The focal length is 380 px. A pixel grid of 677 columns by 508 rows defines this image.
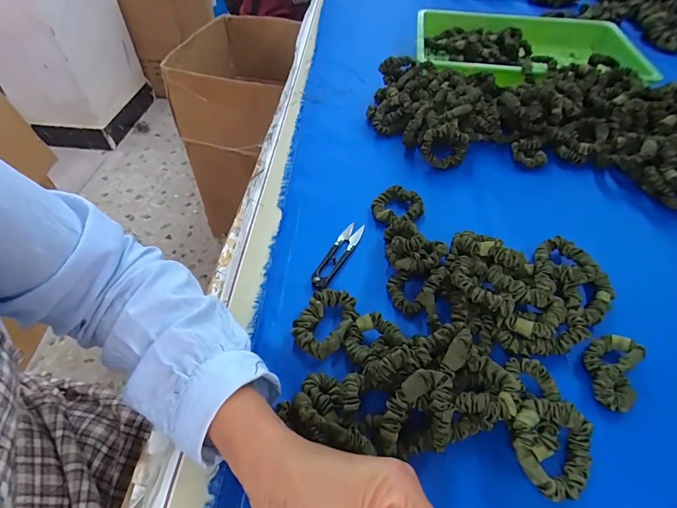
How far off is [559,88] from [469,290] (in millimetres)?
393

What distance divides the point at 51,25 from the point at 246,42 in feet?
2.280

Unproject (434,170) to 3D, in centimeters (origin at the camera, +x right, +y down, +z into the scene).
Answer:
(13.2, -11.5, 52.1)

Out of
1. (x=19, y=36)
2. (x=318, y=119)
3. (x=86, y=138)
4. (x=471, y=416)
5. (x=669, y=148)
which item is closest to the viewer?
(x=471, y=416)

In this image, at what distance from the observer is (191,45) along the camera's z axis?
1134mm

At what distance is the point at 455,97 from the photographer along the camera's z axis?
52.2cm

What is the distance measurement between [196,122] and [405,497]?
1006 millimetres

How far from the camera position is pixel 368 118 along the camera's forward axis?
59.4cm

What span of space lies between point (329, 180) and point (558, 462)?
380 mm

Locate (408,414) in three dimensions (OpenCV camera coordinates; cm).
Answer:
(5.4, 12.5, 29.6)

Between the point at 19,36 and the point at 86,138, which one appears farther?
the point at 86,138

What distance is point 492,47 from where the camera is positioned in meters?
0.710

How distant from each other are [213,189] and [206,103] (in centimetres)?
29.1

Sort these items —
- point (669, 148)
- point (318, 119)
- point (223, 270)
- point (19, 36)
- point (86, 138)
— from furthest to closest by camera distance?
point (86, 138) → point (19, 36) → point (318, 119) → point (669, 148) → point (223, 270)

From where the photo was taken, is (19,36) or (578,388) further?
(19,36)

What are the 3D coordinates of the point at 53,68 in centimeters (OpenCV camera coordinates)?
(-105.5, -68.5, 139.7)

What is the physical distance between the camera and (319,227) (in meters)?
0.440

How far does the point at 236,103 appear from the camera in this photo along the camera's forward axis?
91.7 centimetres

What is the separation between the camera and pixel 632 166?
48.3 centimetres

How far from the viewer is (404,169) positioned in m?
0.522

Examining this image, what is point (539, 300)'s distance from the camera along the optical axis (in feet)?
1.060

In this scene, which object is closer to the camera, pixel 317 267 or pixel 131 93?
pixel 317 267

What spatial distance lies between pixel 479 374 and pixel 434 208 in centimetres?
24.5
